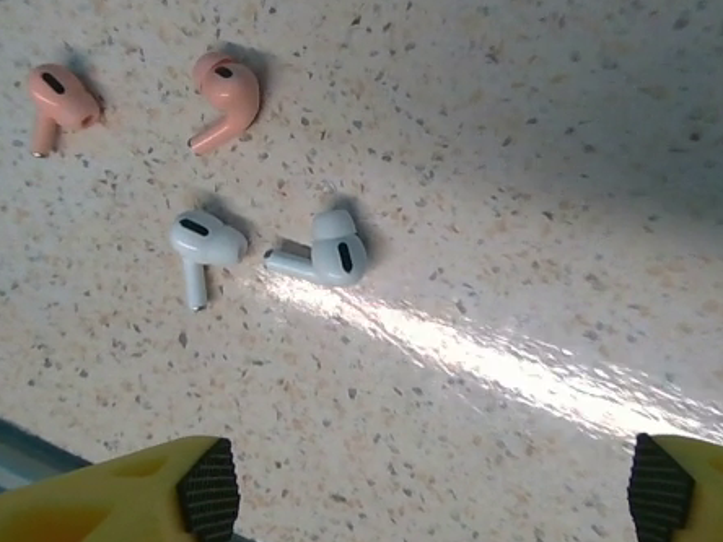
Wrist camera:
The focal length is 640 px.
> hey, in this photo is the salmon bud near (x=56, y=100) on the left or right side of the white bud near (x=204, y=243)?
Left
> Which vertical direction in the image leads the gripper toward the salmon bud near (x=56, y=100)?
Up
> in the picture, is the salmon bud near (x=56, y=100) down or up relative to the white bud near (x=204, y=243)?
Up
